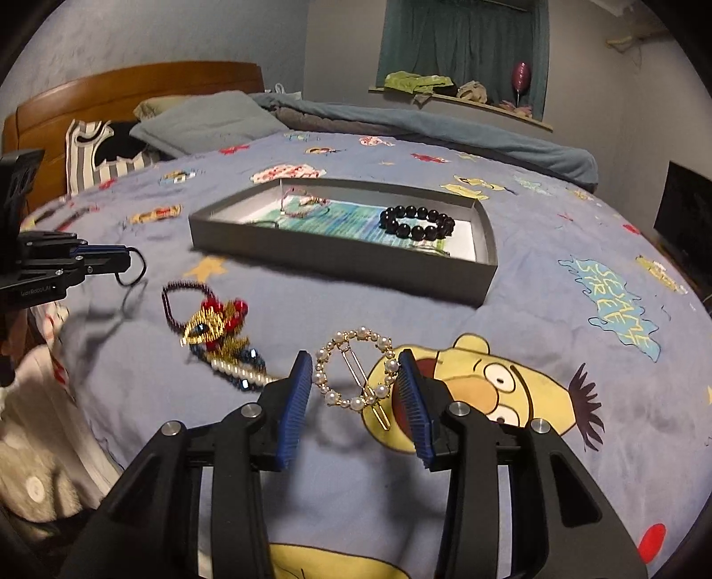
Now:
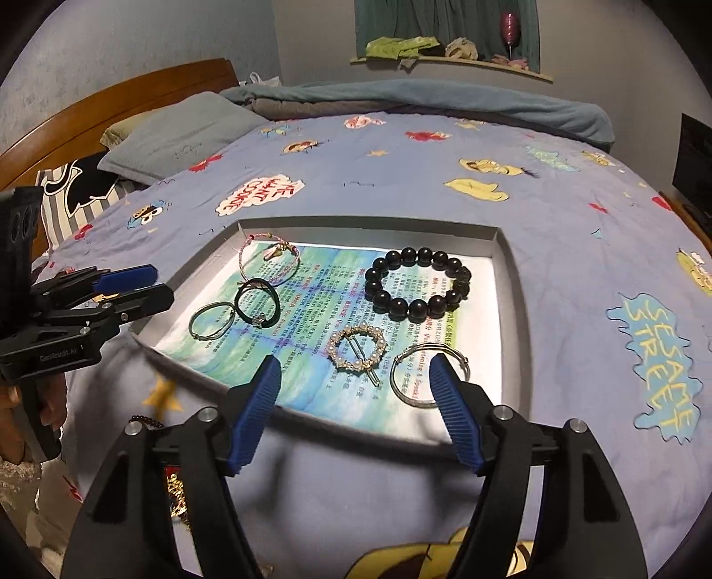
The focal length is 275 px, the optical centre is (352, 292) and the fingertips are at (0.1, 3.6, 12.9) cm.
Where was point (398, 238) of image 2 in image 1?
[404, 201]
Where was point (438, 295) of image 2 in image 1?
[432, 226]
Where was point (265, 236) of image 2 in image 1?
[301, 192]
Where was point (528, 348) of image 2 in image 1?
[494, 254]
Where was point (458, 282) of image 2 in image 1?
[445, 223]
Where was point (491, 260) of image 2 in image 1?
[470, 222]
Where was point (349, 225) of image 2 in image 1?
[369, 188]
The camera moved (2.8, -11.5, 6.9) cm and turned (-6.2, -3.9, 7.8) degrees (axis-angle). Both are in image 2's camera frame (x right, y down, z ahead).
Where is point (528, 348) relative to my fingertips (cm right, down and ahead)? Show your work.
In image 1: (494, 254)
Lens distortion: too large to triangulate
Depth: about 12.5 cm
Right of the camera: about 9.6 cm
Down from the camera: about 3.1 cm
From the fingertips = (right, down, depth) - fingertips = (9.6, 3.1, 12.5) - (0.1, 3.6, 12.9) = (9.5, -0.5, -0.4) cm
Between the fingers? no
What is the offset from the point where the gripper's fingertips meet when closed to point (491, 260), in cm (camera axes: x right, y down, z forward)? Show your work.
In image 1: (470, 222)
Lens distortion: too large to triangulate
Depth: about 22.8 cm
Right of the camera: about 12.8 cm
Down from the camera: about -2.9 cm
From the fingertips = (right, down, depth) - fingertips = (12.8, -2.9, 22.8) - (0.1, 3.6, 12.9) = (12.7, -6.5, 9.9) cm
Between the fingers? no
